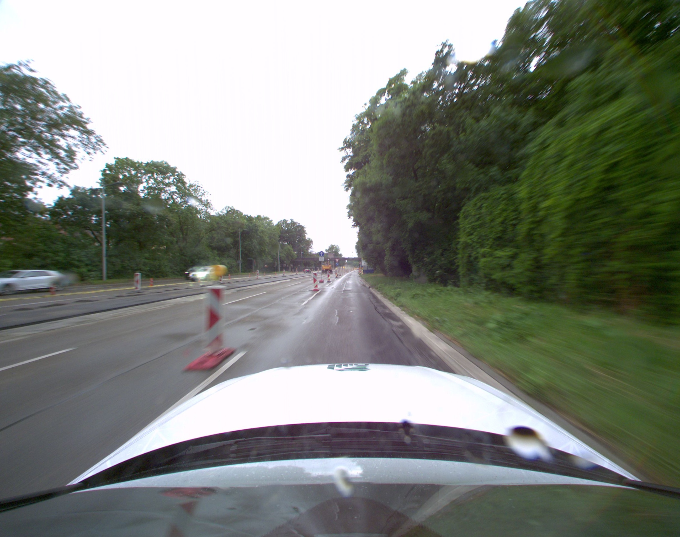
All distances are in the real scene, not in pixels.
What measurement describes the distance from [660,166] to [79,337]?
37.9 ft

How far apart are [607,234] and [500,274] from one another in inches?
164

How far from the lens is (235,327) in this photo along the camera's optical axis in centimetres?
445

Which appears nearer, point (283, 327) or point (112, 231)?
point (283, 327)

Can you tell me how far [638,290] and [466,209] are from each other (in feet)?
22.8

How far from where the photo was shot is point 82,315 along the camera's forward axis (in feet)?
29.2

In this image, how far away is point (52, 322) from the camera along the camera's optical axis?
7.80 meters

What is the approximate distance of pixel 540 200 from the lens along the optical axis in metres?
6.63

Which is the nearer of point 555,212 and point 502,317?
point 502,317

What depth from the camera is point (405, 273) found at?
29.4 metres

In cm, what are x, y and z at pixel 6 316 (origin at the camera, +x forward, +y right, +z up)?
(822, -1093, -157)

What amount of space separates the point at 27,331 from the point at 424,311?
412 inches

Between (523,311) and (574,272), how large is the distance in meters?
1.49

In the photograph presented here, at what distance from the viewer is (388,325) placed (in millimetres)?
6674

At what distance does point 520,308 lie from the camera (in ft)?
17.0

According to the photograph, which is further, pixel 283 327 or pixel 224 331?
pixel 283 327

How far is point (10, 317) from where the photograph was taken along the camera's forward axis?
26.8 ft

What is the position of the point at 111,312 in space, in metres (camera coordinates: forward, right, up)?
(9.35, -8.58, -1.65)

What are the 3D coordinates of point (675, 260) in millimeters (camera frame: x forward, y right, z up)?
(3806, 4943, 96)

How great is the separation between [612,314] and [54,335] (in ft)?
38.7

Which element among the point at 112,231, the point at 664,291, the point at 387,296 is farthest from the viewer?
the point at 112,231

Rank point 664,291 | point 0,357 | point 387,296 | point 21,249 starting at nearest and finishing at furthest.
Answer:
point 664,291, point 0,357, point 387,296, point 21,249

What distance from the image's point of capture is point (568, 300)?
225 inches
